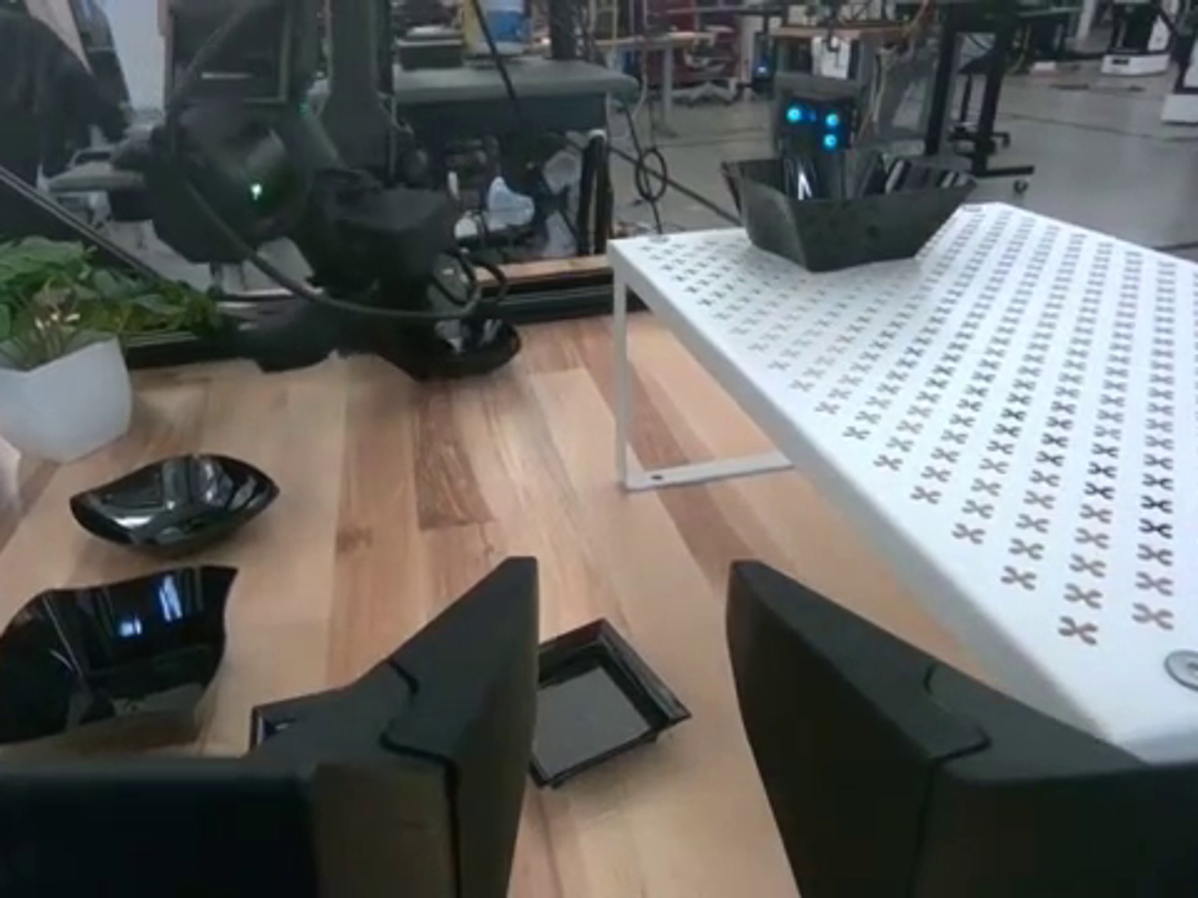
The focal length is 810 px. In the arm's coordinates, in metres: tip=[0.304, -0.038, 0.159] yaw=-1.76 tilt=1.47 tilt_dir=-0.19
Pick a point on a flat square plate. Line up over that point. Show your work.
Flat square plate: at (595, 697)
Spot straight below the gripper: below the image
Gap right in the image ≈ -0.005 m
Gap up in the image ≈ 0.153 m
Image right, in the arm's axes = (cos(yaw), sin(yaw)) = (cos(-1.76), sin(-1.76)) = (-0.188, -0.982)
Image up, in the arm's axes = (-sin(yaw), cos(yaw)) = (0.982, -0.188)
Move = gap right * image right + gap up * image up = -0.005 * (-0.188, -0.982) + 0.153 * (0.982, -0.188) = (0.151, -0.024) m
Goal = tip + move = (0.304, -0.038) + (0.151, -0.024) = (0.455, -0.062) m
Length of the move = sqrt(0.151^2 + (-0.024)^2) = 0.153 m
Lined up before the move (within 0.02 m)? 0.153 >= 0.02, so no
